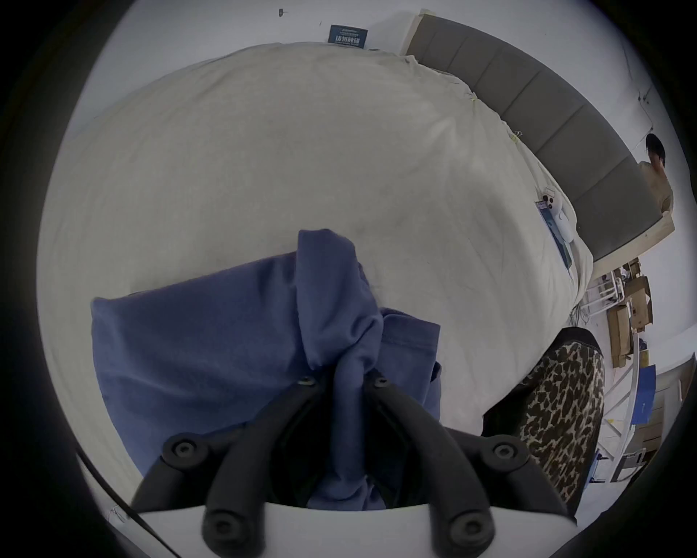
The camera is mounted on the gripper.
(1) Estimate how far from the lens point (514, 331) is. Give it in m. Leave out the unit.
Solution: 0.180
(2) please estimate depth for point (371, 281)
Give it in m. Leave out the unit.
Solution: 0.160
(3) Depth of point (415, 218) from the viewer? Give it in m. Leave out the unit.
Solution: 0.189
